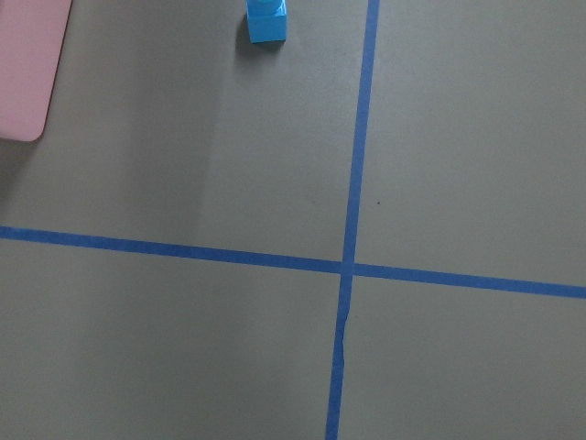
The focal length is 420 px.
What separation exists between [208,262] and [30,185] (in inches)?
6.23

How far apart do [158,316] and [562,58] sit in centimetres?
41.3

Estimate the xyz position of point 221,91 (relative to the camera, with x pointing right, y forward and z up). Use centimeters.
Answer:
(-6.2, 35.9, 10.8)

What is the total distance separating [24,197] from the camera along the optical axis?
344 mm

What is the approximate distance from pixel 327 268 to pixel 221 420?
14.6 centimetres

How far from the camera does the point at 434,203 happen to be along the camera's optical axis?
356mm

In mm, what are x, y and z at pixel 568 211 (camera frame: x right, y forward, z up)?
(234, 361, 6)

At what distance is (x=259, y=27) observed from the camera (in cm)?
34.5

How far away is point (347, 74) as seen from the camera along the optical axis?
365 mm

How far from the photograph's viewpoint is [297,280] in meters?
0.35

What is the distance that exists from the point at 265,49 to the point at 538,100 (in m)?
0.24

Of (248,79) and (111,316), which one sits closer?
(111,316)

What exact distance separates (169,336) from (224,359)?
0.155 ft

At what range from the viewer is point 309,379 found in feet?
1.11

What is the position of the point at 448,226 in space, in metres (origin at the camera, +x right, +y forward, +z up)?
(0.129, 0.355, -0.007)

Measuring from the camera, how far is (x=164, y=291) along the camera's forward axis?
34.1 cm

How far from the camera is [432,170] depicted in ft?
1.18

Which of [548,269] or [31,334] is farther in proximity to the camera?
[548,269]

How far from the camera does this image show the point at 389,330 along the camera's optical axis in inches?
13.57

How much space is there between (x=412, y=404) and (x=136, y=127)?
0.32 meters
